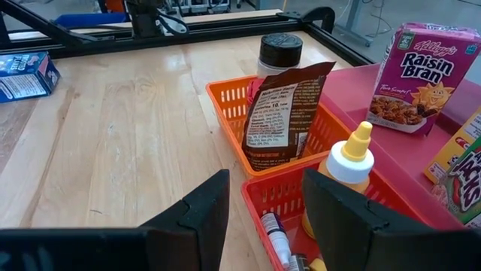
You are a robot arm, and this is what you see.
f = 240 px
<question>sideways move needed to align with the purple Raisin Bran box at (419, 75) in mm?</question>
<answer>Just about 187 mm to the right.</answer>
<question>Does the brown packet lie left or right of the jaws?</question>
<answer>Right, no doubt.</answer>
<question>How far must the jaws travel forward to reach the level of the yellow squeeze bottle at (347, 167) in mm?</question>
<answer>Something like 38 mm.</answer>
<question>to reach the tiny bottle at (277, 233) the gripper should move how much each direction in its frame
[mm]</question>
<answer>Shift 18 mm to the right, 84 mm down and 58 mm forward.</answer>
<question>Based on the wrist camera image, which vertical direction must the end effector shift to point directly at the black round can?</question>
<answer>Should be up.</answer>
<question>How far away is the orange bin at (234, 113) from the hand's fingertips in mm?</question>
<answer>It's 224 mm.</answer>
<question>Is the black round can on the left or right of the gripper as seen in the photo?</question>
<answer>Confirmed: right.</answer>
<question>left or right to line up w/ the yellow squeeze bottle at (347, 167)?</question>
<answer>It's right for the yellow squeeze bottle at (347, 167).</answer>
